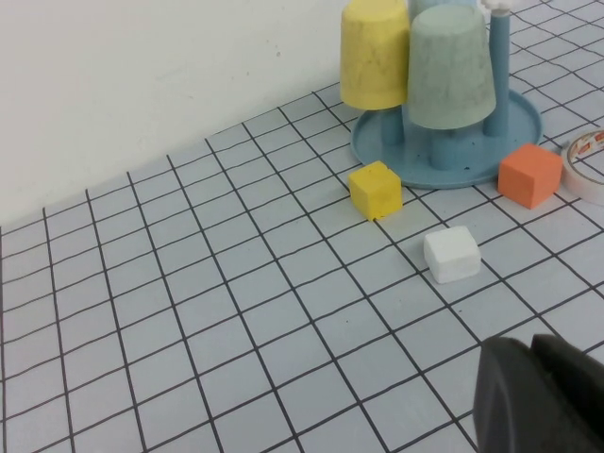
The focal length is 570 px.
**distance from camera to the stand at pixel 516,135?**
57.8 centimeters

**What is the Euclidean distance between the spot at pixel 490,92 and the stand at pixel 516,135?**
9.2 centimeters

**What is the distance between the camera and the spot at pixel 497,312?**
42.8 centimeters

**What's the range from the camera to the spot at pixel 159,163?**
67.2 centimeters

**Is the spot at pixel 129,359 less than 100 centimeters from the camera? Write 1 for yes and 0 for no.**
1

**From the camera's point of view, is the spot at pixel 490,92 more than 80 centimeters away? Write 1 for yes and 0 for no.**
0

